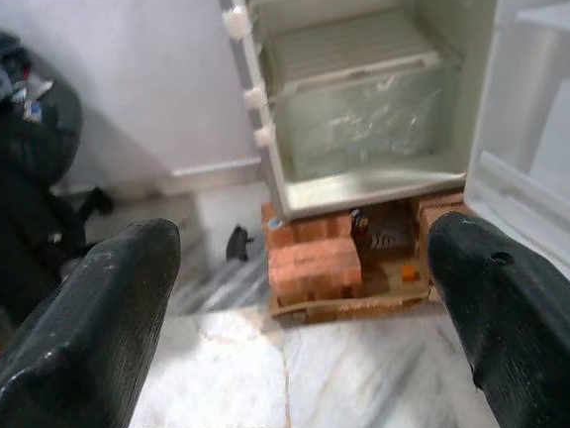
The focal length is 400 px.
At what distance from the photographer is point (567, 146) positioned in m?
0.59

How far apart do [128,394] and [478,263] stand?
0.229ft

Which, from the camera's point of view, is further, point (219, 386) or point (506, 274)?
point (219, 386)

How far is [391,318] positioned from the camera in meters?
0.91

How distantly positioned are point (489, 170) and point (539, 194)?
3.28 inches

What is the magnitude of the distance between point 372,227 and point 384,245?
0.06 metres

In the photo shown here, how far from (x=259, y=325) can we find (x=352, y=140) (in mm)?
481

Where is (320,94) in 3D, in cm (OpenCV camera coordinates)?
(6.8, -23.2, 78.2)

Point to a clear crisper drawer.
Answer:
[366,129]

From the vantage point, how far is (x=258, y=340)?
36.40 inches

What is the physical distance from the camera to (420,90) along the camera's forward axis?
80.0 centimetres

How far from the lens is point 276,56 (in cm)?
85.4

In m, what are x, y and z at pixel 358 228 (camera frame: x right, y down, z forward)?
(0.197, 0.039, 1.075)

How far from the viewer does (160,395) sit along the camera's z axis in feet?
2.86

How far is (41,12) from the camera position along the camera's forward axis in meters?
0.96

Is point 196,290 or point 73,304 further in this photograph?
point 196,290

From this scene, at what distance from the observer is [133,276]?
0.07m
